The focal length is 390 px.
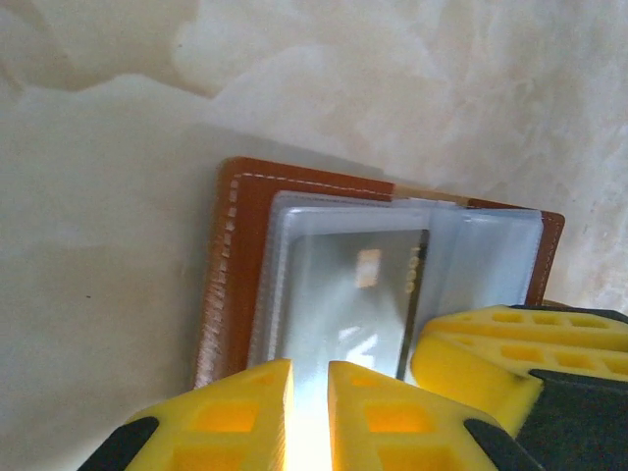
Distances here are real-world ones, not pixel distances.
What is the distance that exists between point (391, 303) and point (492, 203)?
7.1 cm

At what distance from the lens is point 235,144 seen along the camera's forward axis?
0.296 ft

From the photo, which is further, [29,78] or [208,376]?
[208,376]

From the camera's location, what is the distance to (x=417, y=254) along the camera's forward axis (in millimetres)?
123

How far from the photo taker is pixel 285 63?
0.304 feet

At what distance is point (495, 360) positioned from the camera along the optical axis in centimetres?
9.9

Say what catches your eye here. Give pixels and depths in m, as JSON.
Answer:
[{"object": "brown leather card holder", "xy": [232, 276], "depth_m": 0.086}]

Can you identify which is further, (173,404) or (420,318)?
(420,318)

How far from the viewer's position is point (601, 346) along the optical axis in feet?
0.373

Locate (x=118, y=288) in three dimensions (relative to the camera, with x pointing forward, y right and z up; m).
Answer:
(0.082, -0.040, -0.011)

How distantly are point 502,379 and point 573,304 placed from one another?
0.206 metres

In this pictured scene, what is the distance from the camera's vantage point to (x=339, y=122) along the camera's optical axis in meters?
0.106

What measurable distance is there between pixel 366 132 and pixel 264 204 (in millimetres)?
44

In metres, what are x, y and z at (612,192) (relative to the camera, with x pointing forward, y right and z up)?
(0.249, 0.199, 0.030)

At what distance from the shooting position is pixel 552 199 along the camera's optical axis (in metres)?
0.198

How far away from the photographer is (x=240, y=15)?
84 mm

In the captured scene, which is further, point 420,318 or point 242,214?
point 420,318

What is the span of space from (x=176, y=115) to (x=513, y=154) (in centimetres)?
14.3
